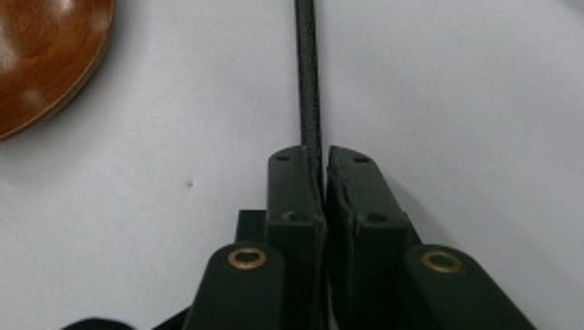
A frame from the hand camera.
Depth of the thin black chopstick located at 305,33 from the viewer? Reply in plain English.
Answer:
That's 12.2 cm.
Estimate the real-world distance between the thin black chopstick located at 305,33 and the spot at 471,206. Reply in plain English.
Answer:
Roughly 5.9 cm in a straight line.
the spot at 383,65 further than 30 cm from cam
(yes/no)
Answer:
No
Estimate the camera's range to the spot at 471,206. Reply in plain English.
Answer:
It's roughly 11.1 cm from the lens.
